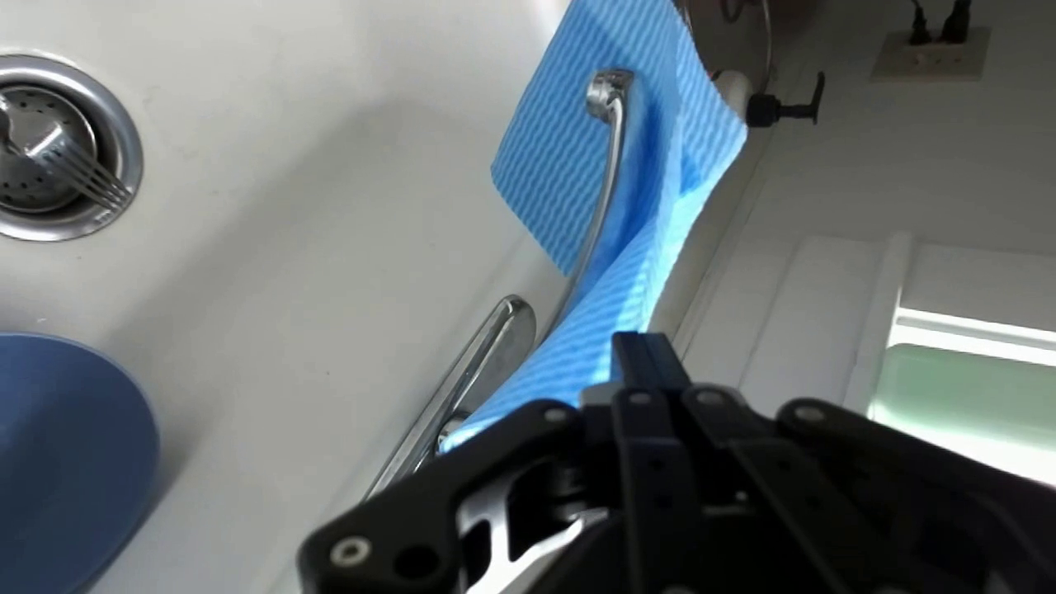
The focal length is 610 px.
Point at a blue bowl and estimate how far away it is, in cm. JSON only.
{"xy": [78, 431], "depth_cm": 38.9}
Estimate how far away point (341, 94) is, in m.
0.535
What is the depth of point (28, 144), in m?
0.377
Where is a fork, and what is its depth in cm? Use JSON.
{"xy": [53, 149], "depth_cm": 38.7}
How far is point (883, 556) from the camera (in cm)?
7.5
